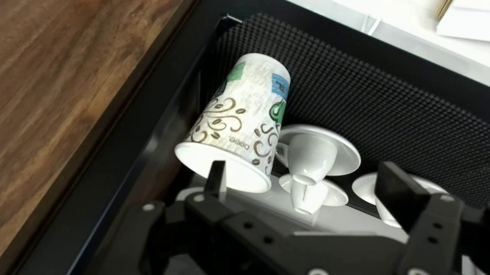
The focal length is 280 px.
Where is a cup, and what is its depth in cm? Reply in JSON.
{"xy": [234, 134], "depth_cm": 22.1}
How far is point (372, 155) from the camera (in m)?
0.350
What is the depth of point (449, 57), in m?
0.803
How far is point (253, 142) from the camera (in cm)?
22.5
